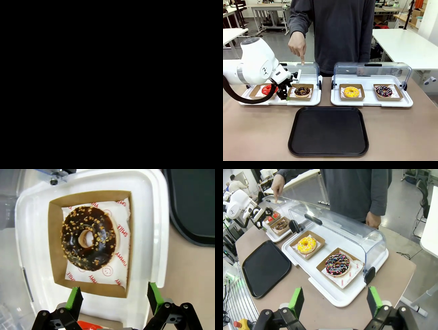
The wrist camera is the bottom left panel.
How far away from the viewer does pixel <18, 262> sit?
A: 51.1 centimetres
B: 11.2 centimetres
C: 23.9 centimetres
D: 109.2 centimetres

C: 23.9 centimetres

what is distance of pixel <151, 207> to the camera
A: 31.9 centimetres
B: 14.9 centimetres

B: 14.9 centimetres

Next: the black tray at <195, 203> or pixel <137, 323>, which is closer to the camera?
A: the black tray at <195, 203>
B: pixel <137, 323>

A: the black tray at <195, 203>

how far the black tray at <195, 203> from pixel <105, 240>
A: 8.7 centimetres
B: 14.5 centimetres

B: 14.5 centimetres

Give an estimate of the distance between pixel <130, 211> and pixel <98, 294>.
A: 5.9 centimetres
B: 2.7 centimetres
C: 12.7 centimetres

C: 12.7 centimetres

